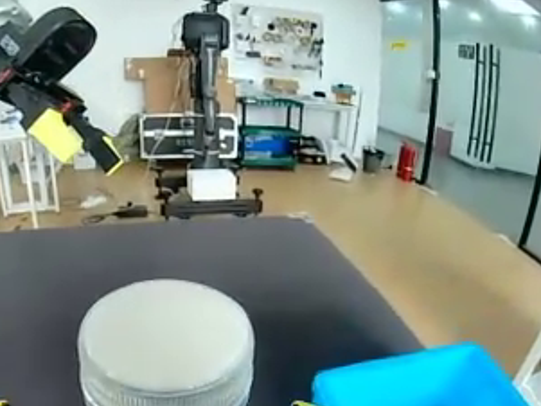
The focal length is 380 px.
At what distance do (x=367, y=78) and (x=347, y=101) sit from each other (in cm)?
50.6

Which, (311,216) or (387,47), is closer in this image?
(311,216)

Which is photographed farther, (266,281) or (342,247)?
(342,247)

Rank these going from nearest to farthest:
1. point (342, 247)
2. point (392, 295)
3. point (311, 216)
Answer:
point (392, 295) → point (342, 247) → point (311, 216)

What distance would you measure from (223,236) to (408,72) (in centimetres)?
447.1

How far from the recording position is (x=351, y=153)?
4.788 meters

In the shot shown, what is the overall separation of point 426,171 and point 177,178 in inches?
112.00

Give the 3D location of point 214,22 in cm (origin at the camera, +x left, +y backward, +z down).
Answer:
(28.2, -225.4, -117.8)

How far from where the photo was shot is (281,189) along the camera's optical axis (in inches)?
133.60

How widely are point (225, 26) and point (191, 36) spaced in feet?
0.774

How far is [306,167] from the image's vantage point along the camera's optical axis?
4218 millimetres

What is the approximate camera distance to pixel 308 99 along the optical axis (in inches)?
171.03

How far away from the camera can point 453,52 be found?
359.4 cm

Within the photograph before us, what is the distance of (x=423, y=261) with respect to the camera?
7.879ft

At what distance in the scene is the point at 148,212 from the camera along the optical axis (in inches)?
102.17

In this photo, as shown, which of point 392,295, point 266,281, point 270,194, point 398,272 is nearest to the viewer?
point 266,281

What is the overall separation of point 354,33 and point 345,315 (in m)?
4.796

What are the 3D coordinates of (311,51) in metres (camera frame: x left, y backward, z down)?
(-0.590, -4.413, -1.859)

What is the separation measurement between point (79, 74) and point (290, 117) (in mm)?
2379

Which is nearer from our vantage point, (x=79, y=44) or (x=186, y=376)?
(x=186, y=376)

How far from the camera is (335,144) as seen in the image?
15.153 feet

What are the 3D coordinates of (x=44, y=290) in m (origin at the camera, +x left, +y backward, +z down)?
(0.272, -0.393, 0.100)

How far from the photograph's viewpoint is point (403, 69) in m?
4.374
